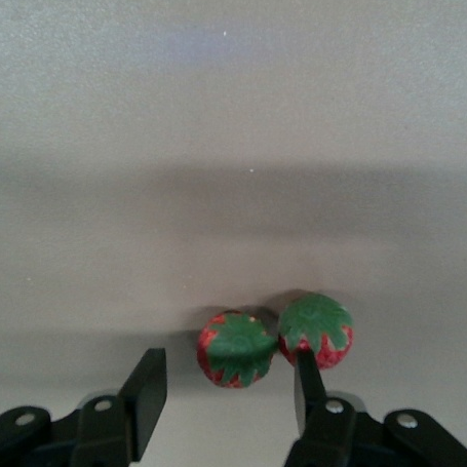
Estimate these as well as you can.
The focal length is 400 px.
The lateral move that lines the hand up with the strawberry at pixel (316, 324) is 3.4 centimeters to the right.
